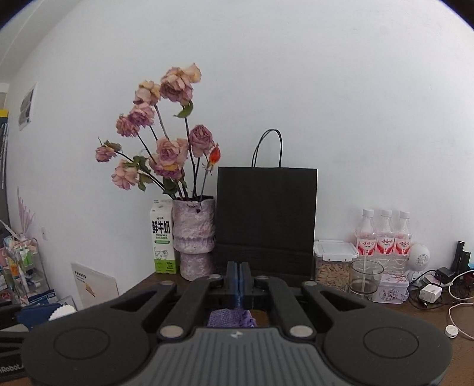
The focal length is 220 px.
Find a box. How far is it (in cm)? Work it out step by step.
Position in the image: (160, 213)
Opposite edges: (160, 199), (165, 273)
Span in pixels = sqrt((165 - 160)^2 + (273 - 199)^2) = 74 px
Actual span ≈ 23.4 cm
Depth = focal length * actual span / span in pixels = 220 * 23.4 / 74 = 69.6 cm
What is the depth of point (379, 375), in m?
0.032
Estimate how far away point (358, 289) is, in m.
0.458
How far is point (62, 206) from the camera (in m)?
0.957
